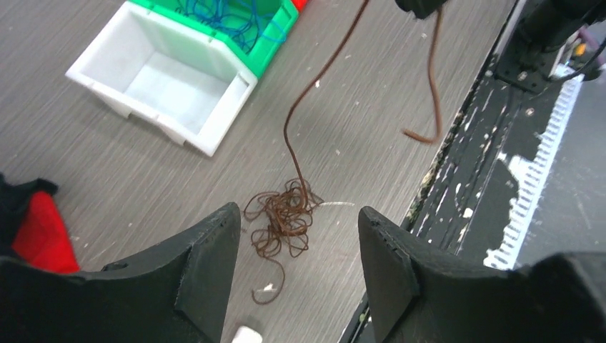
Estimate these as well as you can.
Operator: Which side of the image would the red garment located at column 41, row 244 move toward on its way to the white bin located at column 165, row 73, the left or the right?
Robot: Right.
Operator: relative to the red garment located at column 41, row 244, is the white bin located at column 165, row 73 down or up in the photo
Robot: Up.
